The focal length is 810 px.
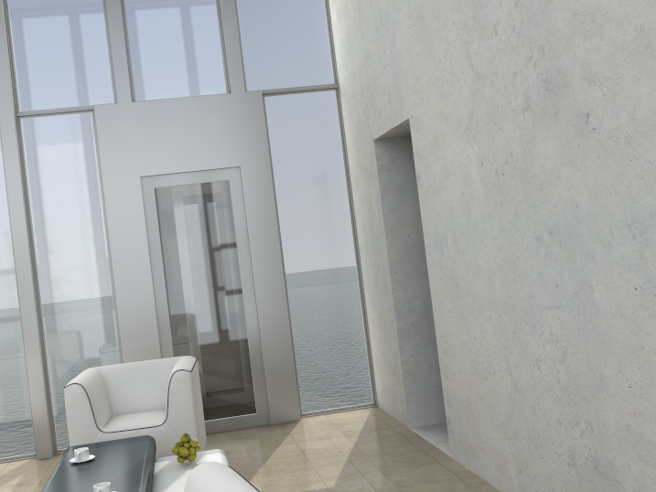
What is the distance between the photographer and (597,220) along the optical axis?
2997 millimetres

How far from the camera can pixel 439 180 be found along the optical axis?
4622 millimetres

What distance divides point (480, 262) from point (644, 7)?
1.81 meters

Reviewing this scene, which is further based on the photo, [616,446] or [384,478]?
[384,478]

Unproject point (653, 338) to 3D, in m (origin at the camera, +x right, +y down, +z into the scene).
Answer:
(1.08, 0.31, 2.74)

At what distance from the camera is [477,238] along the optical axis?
4170 millimetres

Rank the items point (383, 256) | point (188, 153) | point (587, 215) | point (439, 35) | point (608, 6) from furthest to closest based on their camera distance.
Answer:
point (188, 153) → point (383, 256) → point (439, 35) → point (587, 215) → point (608, 6)

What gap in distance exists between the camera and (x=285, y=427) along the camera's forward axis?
639 centimetres

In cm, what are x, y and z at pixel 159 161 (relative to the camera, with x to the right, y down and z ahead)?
(-135, -68, 643)

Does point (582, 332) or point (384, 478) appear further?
point (384, 478)

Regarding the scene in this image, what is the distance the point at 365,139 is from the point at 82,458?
3.13 metres

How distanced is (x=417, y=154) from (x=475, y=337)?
1.22 metres

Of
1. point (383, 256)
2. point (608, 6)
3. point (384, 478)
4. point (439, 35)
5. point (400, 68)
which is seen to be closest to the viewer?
point (608, 6)

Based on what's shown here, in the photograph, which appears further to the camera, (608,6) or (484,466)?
(484,466)

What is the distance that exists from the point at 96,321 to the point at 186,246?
93cm

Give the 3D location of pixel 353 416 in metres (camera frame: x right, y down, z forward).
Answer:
(0.20, 1.36, 6.51)

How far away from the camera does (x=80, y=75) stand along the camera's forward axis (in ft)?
21.1

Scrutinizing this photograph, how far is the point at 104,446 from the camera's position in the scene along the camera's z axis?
458cm

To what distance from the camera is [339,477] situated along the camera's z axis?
4.84 meters

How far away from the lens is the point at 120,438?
5123mm

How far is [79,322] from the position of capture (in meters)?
6.39

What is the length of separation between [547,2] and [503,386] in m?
1.87

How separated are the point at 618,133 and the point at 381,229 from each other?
3.28 meters
